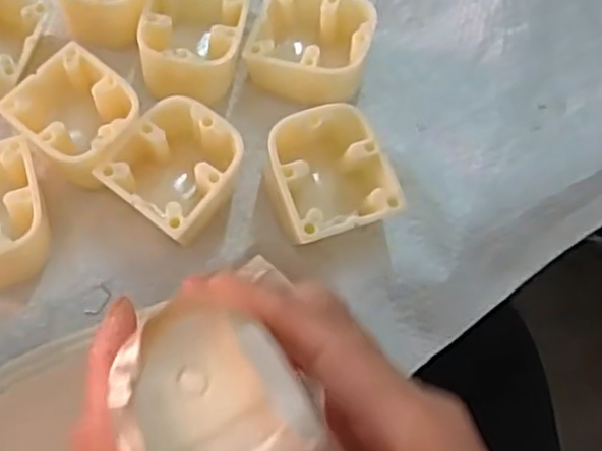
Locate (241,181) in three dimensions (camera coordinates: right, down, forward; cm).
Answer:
(-3.0, -2.2, 34.2)

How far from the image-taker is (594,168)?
37.8 cm

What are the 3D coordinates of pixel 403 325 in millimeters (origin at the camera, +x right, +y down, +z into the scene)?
(44, 44, 336)

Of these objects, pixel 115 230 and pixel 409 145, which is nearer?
pixel 115 230

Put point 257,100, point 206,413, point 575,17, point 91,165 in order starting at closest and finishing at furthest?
point 206,413
point 91,165
point 257,100
point 575,17

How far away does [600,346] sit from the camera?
1117 millimetres

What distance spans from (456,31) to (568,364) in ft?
2.710

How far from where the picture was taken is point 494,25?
382 millimetres

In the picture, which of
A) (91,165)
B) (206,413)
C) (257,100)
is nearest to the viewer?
(206,413)

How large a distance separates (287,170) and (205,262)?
55mm

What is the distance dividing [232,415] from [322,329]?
0.111 ft

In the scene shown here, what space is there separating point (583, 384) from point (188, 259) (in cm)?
91.6

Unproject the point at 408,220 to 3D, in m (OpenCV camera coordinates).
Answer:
(0.048, -0.003, 0.347)

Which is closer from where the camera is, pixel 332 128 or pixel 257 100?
pixel 332 128

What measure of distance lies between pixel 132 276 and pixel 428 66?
18.5 centimetres

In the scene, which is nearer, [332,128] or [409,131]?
[332,128]

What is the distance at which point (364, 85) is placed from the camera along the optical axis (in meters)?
0.372

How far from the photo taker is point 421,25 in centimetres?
38.4

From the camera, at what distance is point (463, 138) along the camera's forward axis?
1.179ft

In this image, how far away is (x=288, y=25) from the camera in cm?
36.2

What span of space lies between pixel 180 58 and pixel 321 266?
11.6 cm

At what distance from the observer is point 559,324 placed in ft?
3.623

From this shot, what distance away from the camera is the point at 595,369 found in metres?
1.106
